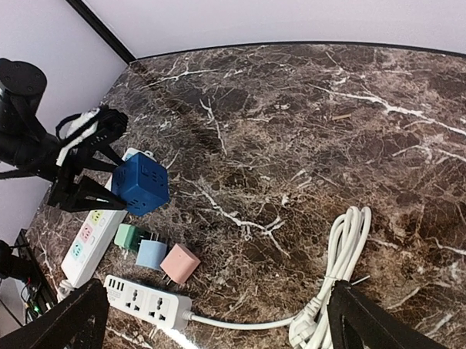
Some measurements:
Prompt: Please state how far the long power strip near (88, 249) has to travel left/right, up/down and forward/back, in directions relative to the camera, to get to the dark blue plug block near (139, 182).
Response: right: 14.7 cm, then up: 13.7 cm, then back: 12.1 cm

Prompt: The gripper should line up with the pink adapter; which way should it move sideways?
Response: left

Prompt: Looking at this image, if the gripper moves 7 cm forward, will the fingertips travel beyond the small white socket strip near (161, 308)?
Response: no

Prompt: Would you say the claw sits to the right of the small white socket strip near (161, 308)?
Response: yes

Prompt: Should the gripper move down or up in the image if it needs to back off from the small white socket strip near (161, 308)?
Response: up

